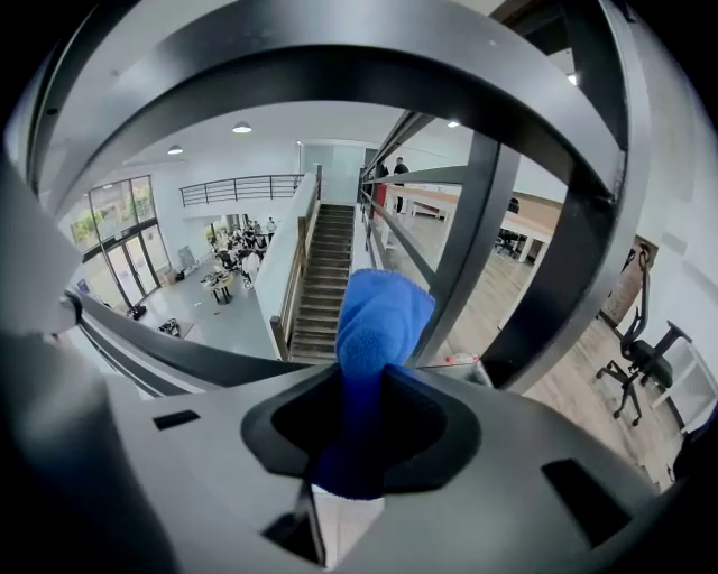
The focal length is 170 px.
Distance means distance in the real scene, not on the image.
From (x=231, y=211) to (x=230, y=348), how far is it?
16.754 feet

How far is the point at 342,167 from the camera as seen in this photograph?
6.331 meters

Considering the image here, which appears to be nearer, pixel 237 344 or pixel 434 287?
pixel 434 287

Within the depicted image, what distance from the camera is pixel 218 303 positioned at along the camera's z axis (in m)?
4.543

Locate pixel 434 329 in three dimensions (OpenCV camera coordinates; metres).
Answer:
(0.131, 0.085, 0.280)

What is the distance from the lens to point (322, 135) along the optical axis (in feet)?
14.435

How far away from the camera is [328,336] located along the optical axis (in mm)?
3823

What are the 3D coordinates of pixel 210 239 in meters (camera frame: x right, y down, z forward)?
(-8.023, -2.235, 7.150)

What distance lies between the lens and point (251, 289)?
5353 millimetres

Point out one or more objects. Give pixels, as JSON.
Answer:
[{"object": "blue cloth", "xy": [375, 324]}]

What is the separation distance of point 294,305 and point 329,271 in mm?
1264

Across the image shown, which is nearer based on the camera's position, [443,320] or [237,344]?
[443,320]

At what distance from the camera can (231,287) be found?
525.2 cm

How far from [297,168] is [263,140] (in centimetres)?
167.8

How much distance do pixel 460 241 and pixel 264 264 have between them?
2907mm

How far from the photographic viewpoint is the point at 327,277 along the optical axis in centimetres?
442.3

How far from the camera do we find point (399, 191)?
1195 mm
